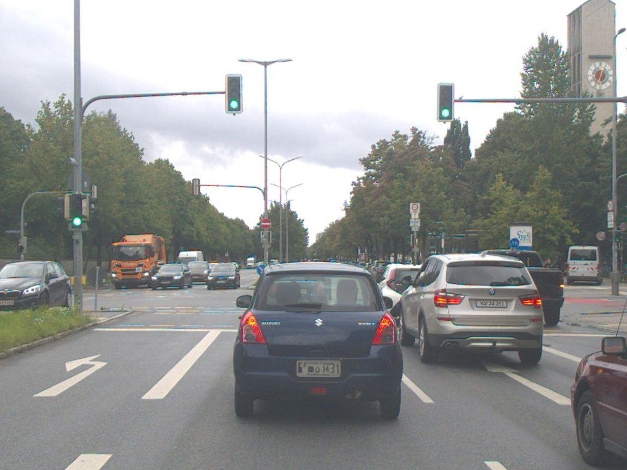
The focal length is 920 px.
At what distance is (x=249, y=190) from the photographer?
2099 inches

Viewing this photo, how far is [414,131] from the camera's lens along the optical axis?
7522 cm

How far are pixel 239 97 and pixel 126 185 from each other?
45695 millimetres

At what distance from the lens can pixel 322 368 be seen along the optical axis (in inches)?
335

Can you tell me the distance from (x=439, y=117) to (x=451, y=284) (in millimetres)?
11330

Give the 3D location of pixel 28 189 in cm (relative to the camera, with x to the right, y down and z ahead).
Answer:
(-1918, -292, 6157)

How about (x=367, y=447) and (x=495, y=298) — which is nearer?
(x=367, y=447)

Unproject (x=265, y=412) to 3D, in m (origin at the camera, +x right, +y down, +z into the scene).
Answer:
(-0.47, 1.66, 8.95)

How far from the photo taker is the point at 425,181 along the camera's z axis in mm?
69904

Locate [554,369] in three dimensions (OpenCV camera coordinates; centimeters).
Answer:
(355, 189, 1356)

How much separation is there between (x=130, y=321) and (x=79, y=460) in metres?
16.1

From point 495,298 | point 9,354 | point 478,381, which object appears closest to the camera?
point 478,381

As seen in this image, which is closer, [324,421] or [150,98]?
[324,421]

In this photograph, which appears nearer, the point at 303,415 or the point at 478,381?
the point at 303,415

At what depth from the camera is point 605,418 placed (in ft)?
23.0

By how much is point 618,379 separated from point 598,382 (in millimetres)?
530

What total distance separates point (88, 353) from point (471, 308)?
6329 millimetres

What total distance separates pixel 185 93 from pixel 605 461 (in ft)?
62.5

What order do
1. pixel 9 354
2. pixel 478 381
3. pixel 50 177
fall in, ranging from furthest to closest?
pixel 50 177
pixel 9 354
pixel 478 381

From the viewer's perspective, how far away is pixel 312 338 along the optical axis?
848cm

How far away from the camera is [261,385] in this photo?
8.43 meters

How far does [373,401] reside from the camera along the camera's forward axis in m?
9.00

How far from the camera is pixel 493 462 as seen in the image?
7.06 meters
